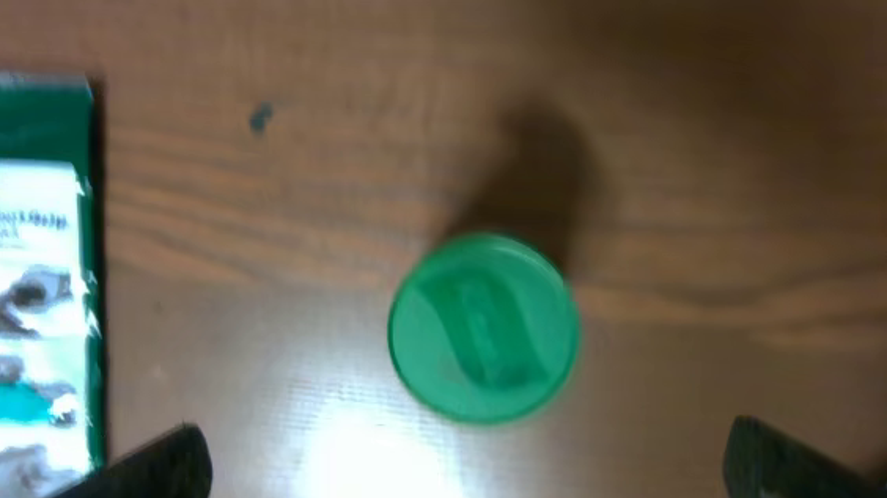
[INFO] lateral correction for the package at (30, 336): left
[INFO] the package at (30, 336) offset from the jaw tips along pointing direction (metres): 0.15
[INFO] the green lid at (485, 313) left/right from fingers (metres; positive means right): 0.01
